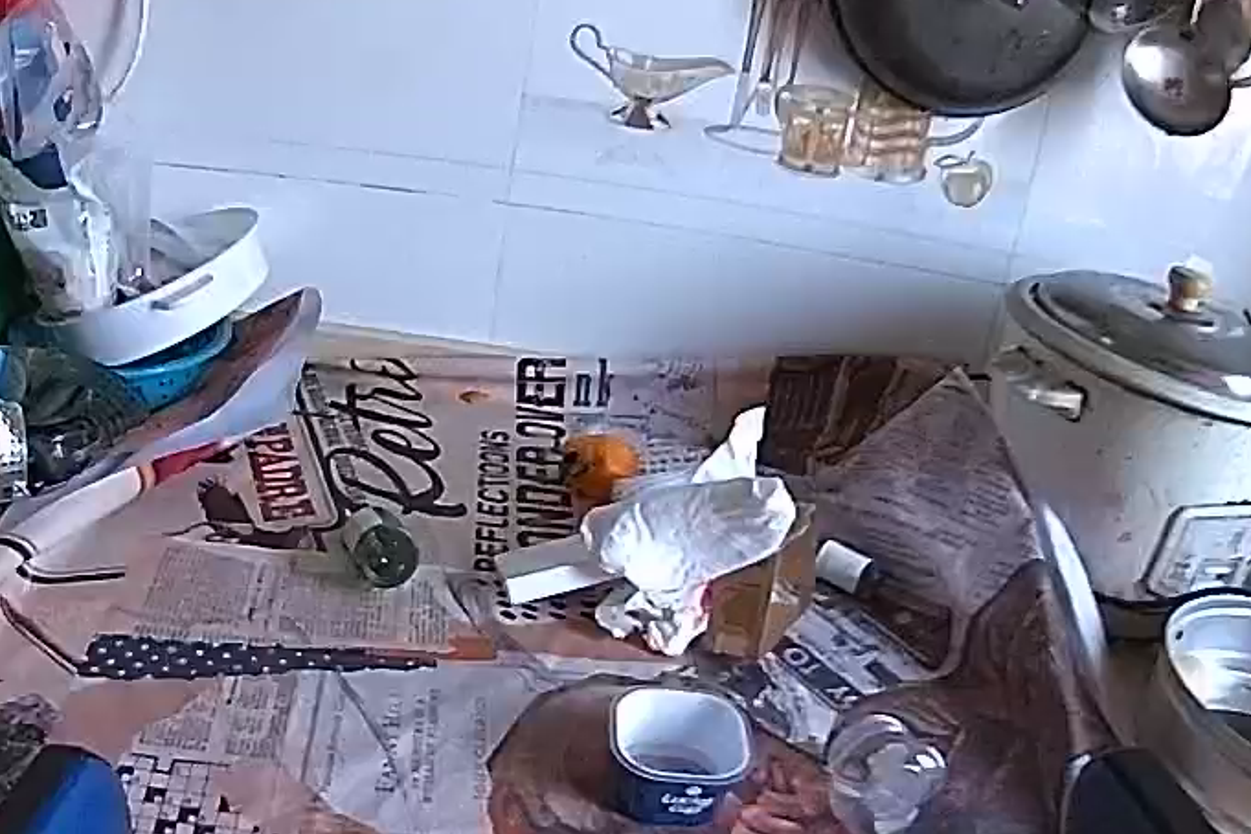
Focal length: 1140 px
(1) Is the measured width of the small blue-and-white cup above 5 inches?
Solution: No
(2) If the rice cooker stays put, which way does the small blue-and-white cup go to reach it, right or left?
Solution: Right
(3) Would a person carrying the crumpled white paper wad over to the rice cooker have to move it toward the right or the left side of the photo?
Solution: Right
